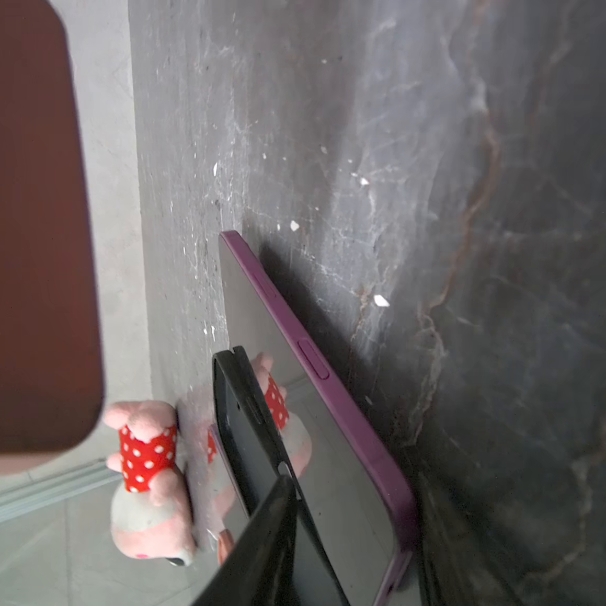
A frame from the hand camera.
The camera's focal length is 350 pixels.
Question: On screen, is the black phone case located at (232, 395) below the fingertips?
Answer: No

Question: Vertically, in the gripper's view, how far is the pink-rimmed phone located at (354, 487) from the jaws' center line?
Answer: Up: 0.3 cm

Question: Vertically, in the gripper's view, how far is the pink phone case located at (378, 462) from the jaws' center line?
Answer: Up: 1.3 cm

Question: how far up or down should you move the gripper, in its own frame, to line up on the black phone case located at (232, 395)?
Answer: Down: 4.4 cm

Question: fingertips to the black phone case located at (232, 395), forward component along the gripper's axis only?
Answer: About 8.9 cm

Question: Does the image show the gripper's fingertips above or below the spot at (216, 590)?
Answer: Above

